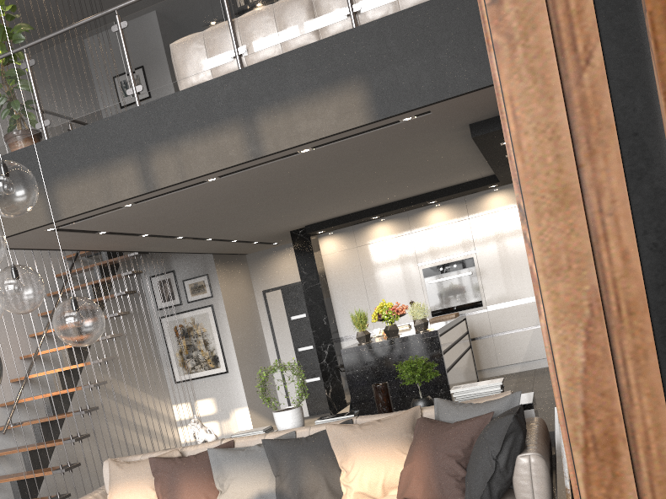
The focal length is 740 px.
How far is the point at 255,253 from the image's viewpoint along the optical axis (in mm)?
11470

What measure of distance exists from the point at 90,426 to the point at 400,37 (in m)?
5.99

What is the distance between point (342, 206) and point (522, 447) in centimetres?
539

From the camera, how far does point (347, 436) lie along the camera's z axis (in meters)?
4.32

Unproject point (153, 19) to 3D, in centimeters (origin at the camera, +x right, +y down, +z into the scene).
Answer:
(-128, -160, 557)

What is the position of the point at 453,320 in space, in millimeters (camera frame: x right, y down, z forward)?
(1215, 721, 7520)

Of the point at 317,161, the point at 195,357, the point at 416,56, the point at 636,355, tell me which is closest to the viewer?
the point at 636,355

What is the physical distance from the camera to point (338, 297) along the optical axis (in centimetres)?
999

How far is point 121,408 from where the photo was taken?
30.5 ft

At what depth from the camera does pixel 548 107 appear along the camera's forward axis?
0.61 metres

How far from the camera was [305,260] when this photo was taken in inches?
385

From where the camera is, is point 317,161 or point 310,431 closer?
point 310,431

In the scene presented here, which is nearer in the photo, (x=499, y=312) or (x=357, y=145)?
(x=357, y=145)

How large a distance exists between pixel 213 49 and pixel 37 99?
1.50 metres

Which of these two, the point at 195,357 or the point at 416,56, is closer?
the point at 416,56

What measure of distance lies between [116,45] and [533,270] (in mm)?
5352

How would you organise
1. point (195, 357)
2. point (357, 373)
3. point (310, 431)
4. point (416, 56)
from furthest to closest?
point (195, 357)
point (357, 373)
point (416, 56)
point (310, 431)

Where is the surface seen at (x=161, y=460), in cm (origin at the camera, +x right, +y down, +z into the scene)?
(-114, 138, 470)

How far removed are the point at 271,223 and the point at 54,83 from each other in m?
3.35

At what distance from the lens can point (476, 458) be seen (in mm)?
3626

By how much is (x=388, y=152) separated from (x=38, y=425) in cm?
416

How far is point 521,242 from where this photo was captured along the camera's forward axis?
9.36m

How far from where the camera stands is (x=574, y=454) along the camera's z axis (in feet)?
1.94
